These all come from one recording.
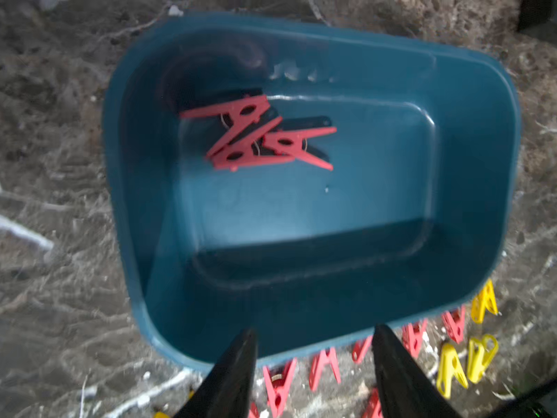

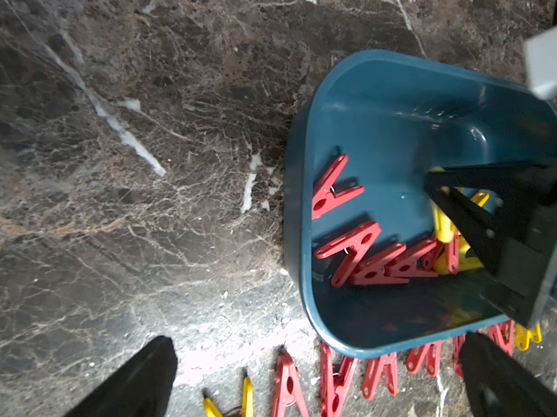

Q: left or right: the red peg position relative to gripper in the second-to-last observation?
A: right
